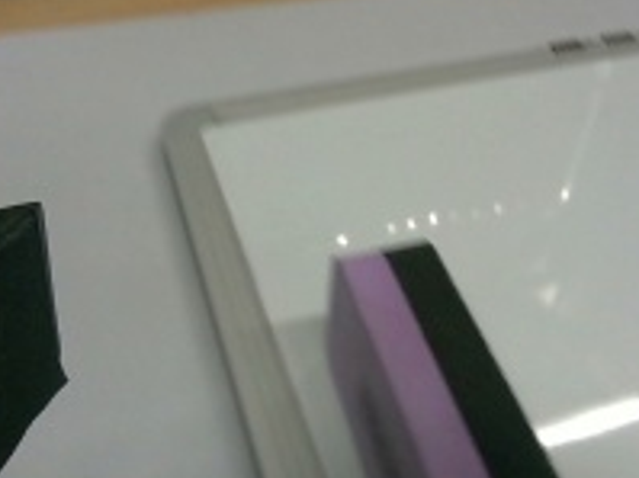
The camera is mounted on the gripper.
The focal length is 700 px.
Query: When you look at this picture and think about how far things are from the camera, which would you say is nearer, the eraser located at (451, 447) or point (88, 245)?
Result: The eraser located at (451, 447).
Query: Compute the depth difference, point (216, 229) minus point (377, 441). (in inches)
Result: 3.4 in.
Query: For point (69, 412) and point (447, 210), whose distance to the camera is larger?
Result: Point (447, 210).
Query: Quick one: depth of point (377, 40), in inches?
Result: 15.3 in.
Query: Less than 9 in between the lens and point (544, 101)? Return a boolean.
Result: False
